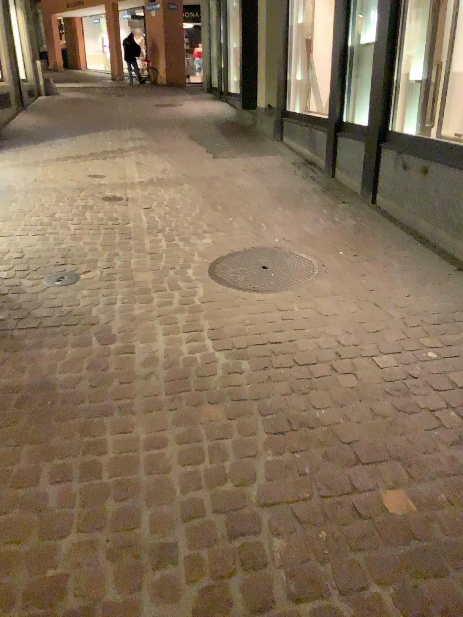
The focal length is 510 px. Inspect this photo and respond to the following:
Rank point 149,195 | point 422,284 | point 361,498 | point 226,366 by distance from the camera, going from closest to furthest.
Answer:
point 361,498 < point 226,366 < point 422,284 < point 149,195

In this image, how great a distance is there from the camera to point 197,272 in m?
3.24

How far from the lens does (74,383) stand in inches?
86.1

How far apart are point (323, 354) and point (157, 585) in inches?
50.2

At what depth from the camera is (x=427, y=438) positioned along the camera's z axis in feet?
6.00

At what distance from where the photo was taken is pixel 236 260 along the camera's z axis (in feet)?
11.1

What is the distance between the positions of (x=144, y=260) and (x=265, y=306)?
1026 millimetres

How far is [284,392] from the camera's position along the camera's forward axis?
6.91ft

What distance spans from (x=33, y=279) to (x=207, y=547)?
7.10 ft

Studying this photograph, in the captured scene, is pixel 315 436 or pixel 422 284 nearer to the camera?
pixel 315 436

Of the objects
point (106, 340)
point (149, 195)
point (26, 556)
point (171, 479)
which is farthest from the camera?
point (149, 195)

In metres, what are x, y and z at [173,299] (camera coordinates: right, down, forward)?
(-0.32, -0.02, 2.91)

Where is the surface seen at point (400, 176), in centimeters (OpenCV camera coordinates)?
(131, -97, 395)

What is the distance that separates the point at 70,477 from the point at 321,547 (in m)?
0.84

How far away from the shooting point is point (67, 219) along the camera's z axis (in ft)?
13.5

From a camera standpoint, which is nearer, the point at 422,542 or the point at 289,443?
the point at 422,542

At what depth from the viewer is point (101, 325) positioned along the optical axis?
8.65ft

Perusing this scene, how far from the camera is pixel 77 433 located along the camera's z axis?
1896 mm

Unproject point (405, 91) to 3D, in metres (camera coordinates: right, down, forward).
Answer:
(1.38, -1.67, 4.06)

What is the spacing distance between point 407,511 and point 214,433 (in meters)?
0.70

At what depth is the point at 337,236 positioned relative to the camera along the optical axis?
3742 millimetres

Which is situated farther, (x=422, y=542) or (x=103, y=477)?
(x=103, y=477)

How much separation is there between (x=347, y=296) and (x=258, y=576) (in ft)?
5.82
